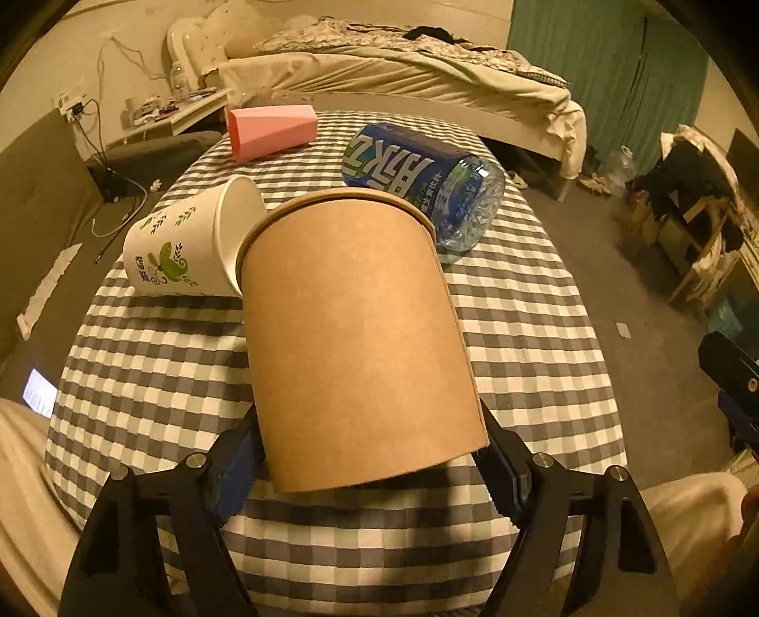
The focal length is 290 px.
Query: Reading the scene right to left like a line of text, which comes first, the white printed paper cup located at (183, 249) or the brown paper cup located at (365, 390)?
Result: The brown paper cup.
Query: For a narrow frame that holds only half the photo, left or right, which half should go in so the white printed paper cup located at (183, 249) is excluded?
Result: Right.
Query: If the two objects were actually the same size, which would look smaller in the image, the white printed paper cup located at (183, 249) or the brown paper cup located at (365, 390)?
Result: The white printed paper cup.
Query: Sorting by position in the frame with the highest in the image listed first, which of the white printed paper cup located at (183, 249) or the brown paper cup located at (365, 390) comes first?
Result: The white printed paper cup.
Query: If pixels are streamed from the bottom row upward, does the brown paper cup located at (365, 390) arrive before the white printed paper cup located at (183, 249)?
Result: Yes.
